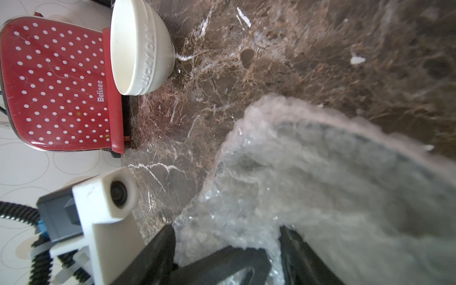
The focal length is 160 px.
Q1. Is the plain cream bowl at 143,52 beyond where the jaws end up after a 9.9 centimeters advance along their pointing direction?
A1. yes

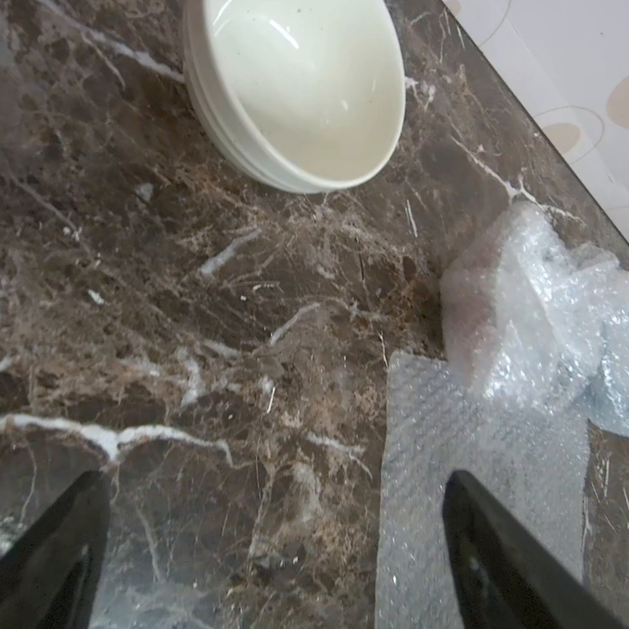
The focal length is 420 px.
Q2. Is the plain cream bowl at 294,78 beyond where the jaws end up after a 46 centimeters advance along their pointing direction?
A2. no

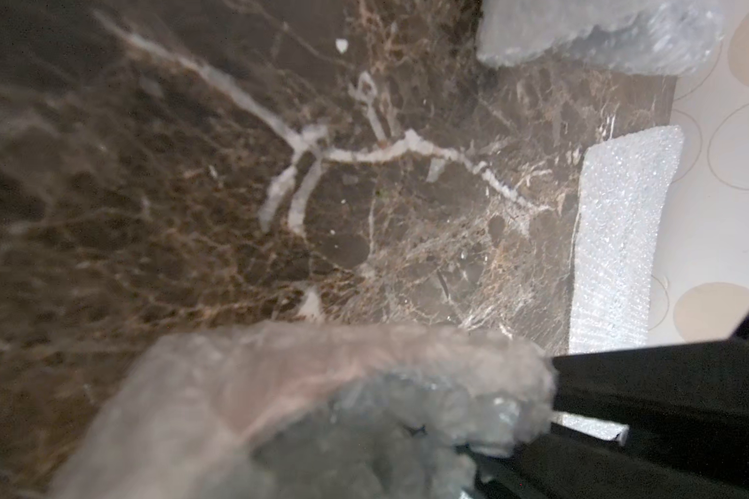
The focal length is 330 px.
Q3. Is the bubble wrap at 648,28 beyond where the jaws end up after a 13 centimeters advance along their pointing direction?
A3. no

